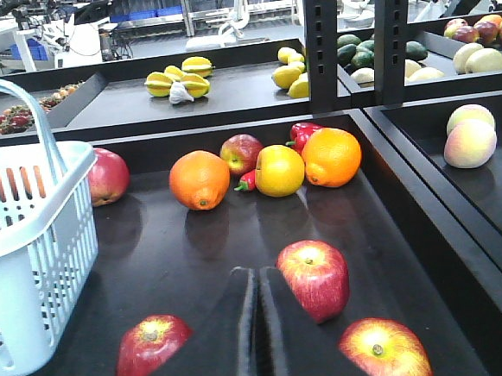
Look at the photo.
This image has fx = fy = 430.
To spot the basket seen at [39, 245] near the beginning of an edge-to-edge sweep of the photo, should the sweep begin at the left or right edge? left
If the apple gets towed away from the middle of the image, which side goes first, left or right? right
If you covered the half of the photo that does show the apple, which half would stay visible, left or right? left
